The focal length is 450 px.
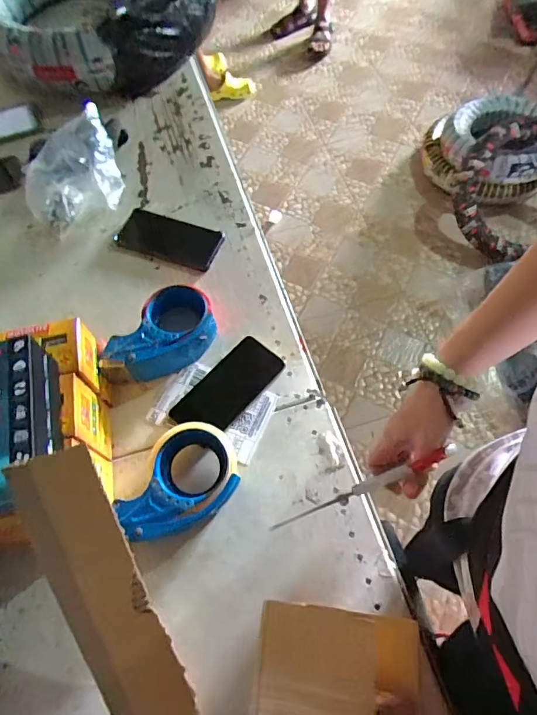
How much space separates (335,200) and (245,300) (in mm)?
1330

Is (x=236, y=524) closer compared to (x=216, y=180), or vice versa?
(x=236, y=524)

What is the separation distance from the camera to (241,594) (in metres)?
0.48

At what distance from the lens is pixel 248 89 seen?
80.64 inches

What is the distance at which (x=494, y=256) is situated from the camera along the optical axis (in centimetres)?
159.2

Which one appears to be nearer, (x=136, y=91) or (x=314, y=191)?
(x=136, y=91)

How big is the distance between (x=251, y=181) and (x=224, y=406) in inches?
55.62

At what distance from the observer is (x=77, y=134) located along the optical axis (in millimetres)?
696

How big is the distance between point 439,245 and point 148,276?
4.341 feet

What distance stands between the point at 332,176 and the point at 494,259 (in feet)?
2.43

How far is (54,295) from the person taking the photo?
0.68 metres

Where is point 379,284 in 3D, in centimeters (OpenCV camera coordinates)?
(40.5, -26.7, 161.8)

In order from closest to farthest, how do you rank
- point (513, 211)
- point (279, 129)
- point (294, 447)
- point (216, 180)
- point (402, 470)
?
point (402, 470) < point (294, 447) < point (216, 180) < point (513, 211) < point (279, 129)

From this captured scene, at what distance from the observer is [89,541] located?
0.38 metres

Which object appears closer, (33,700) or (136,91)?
(33,700)

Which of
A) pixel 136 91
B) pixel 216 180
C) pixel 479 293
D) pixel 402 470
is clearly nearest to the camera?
pixel 402 470

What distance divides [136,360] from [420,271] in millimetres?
1307

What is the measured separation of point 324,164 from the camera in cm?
192.2

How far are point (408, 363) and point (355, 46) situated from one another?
1.77 metres

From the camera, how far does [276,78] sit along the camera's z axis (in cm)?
214.3

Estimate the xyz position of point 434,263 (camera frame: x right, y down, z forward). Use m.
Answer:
(0.600, -0.340, 1.611)

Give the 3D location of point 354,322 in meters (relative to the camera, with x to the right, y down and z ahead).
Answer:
(0.301, -0.124, 1.562)

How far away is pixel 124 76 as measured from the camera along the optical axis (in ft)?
2.79
